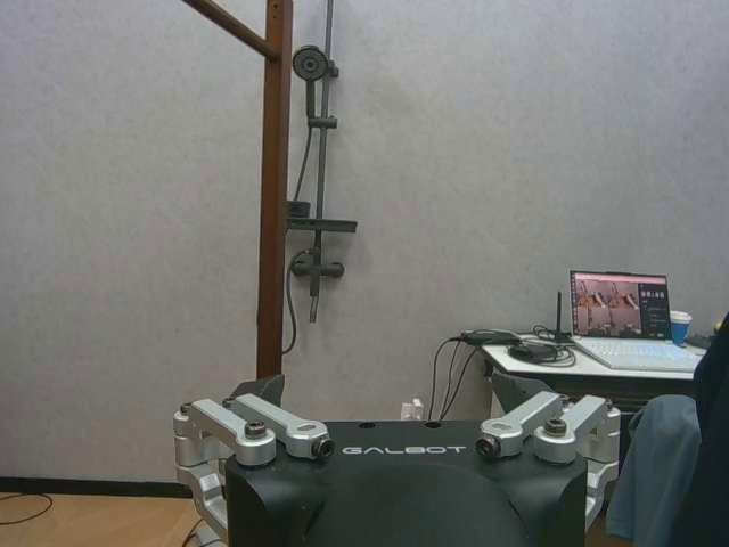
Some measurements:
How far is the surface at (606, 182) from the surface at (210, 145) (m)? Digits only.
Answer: 1.51
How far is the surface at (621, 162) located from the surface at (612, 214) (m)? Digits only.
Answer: 0.20
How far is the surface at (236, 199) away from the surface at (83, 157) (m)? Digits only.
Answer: 0.59
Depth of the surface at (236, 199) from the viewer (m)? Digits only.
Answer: 1.69
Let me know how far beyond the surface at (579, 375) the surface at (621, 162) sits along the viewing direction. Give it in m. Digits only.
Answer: 0.47
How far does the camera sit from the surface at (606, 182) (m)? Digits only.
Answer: 1.71
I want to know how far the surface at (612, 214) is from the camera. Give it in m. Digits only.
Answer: 1.72
